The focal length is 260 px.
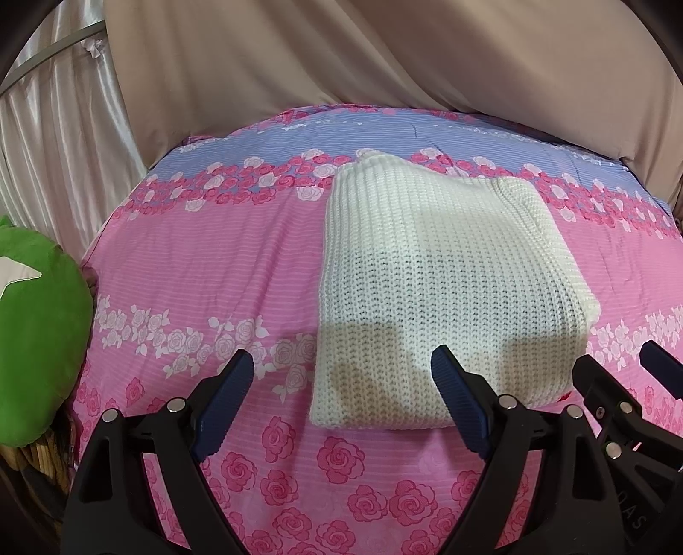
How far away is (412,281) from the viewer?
17.0 centimetres

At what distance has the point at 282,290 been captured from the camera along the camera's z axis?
25.0 centimetres

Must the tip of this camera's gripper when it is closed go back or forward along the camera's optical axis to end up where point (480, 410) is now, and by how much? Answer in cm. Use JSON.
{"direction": "back", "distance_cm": 6.3}

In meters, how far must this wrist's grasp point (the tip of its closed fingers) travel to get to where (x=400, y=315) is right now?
0.055

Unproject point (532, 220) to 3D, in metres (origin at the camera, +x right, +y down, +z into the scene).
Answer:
(0.175, -0.052, 0.191)

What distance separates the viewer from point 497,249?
0.173m

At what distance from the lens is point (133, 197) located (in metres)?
0.427

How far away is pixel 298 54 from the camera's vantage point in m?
0.411

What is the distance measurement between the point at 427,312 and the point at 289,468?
0.156m

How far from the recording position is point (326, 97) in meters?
0.528

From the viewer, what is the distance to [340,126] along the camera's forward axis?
1.465ft

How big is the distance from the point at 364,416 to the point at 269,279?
0.538ft

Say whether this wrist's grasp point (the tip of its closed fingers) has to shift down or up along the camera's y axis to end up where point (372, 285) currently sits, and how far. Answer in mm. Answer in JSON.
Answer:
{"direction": "up", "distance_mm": 29}

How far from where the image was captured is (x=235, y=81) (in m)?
0.443

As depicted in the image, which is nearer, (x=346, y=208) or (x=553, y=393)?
(x=553, y=393)

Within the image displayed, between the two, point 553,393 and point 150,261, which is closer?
point 553,393

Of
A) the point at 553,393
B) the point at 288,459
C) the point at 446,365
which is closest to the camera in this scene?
the point at 446,365

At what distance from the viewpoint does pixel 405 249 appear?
177mm

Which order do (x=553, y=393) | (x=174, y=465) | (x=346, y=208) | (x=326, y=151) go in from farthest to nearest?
(x=326, y=151), (x=346, y=208), (x=553, y=393), (x=174, y=465)

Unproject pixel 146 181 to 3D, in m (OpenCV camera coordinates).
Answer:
(-0.441, -0.218, 0.448)

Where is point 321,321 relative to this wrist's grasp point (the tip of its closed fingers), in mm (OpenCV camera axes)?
(-13, -5, 48)

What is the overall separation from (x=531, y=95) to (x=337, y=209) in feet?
1.602

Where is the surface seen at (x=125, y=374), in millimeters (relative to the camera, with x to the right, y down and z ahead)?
(-247, 111, 210)

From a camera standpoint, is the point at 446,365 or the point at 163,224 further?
the point at 163,224

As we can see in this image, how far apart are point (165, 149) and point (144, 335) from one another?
49.0 cm

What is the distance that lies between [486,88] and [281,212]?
0.474 meters

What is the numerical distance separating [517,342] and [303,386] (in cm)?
16.6
